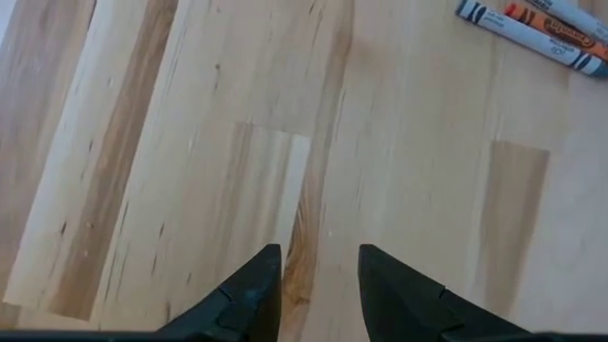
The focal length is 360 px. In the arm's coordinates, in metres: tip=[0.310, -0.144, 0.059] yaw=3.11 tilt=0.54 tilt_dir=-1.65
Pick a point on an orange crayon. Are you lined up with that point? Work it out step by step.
Orange crayon: at (573, 37)
Spot straight below the gripper: (309, 266)
Offset right in the image ≈ 0.144 m
Offset up in the image ≈ 0.121 m
Image right, in the arm's axes = (cos(yaw), sin(yaw)) = (cos(3.11), sin(3.11)) = (-1.000, 0.032)
Image up, in the arm's axes = (-sin(yaw), cos(yaw)) = (-0.032, -1.000)
Move = offset right × image right + offset up × image up = 0.144 × (-1.000, 0.032) + 0.121 × (-0.032, -1.000) = (-0.148, -0.116) m
Target = tip + move = (0.310, -0.144) + (-0.148, -0.116) = (0.162, -0.260) m
Distance to move = √((-0.148)² + (-0.116)²) = 0.188 m
Lined up (within 0.02 m)? 0.188 ≥ 0.02, so no
